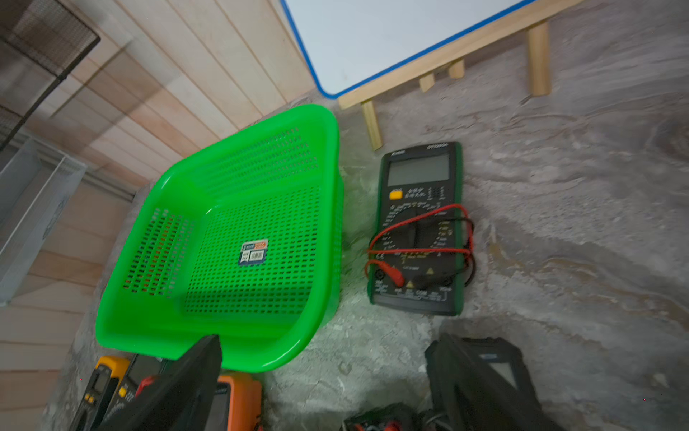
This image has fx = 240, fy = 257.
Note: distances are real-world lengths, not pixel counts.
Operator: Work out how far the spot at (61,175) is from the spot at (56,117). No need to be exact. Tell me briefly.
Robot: Somewhere around 13cm.
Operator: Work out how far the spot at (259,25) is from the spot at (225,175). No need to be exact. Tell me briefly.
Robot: Somewhere around 25cm.
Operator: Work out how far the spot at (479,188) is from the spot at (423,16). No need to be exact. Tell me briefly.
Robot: Somewhere around 17cm.
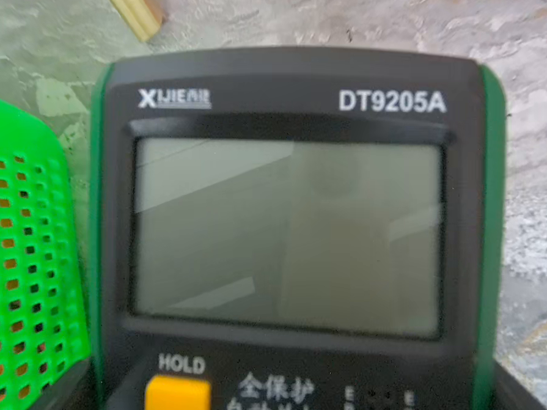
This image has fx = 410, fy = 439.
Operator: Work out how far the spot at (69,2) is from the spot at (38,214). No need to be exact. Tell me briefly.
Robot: Somewhere around 12cm.
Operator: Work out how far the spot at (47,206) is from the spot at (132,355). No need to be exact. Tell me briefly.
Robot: Somewhere around 13cm.
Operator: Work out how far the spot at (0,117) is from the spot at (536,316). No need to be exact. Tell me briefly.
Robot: Somewhere around 23cm.
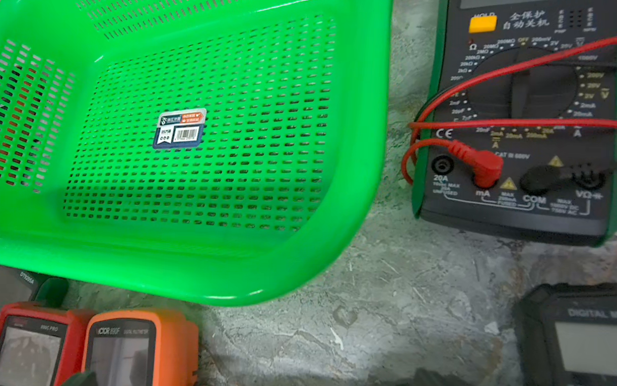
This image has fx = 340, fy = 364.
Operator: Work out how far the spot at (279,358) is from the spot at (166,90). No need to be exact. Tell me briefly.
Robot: Somewhere around 25cm.
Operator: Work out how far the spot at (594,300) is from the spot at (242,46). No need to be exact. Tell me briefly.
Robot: Somewhere around 28cm.
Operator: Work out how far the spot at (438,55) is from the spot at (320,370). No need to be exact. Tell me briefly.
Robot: Somewhere around 19cm.
